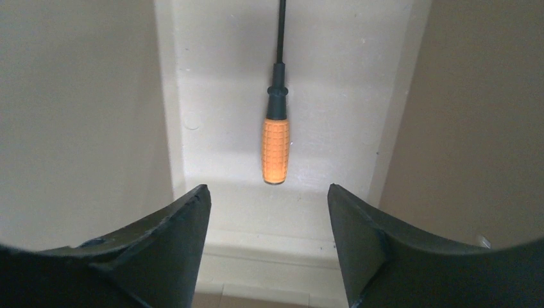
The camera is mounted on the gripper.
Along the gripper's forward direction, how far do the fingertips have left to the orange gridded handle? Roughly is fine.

7 centimetres.

